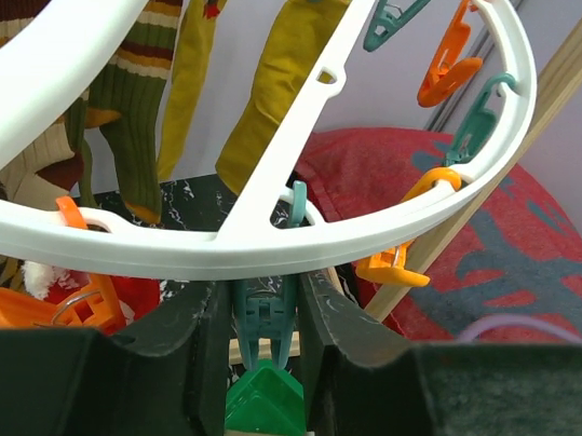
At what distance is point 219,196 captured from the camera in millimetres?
698

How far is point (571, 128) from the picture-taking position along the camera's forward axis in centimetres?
70.2

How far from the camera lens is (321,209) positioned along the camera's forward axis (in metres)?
0.69

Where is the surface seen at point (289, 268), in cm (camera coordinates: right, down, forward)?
(0.0, 1.4, 11.5)

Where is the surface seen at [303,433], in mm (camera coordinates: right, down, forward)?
(14, 244, 477)

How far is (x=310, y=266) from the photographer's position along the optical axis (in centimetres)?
11.8

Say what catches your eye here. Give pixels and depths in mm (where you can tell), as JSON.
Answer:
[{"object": "yellow sock", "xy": [283, 90]}, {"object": "teal clip", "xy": [265, 317], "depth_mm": 131}]

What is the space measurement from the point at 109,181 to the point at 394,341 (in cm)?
63.2

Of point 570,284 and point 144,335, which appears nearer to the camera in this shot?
point 144,335

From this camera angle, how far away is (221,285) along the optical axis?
4.37 inches

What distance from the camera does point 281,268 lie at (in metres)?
0.11

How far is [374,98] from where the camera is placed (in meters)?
0.79

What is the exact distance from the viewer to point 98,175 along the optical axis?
2.010 feet

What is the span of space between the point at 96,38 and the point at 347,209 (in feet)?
1.79

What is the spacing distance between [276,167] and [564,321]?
0.48 metres

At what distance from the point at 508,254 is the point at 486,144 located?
42.2cm

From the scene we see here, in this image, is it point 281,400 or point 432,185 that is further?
point 281,400

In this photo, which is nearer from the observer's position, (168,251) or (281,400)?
(168,251)
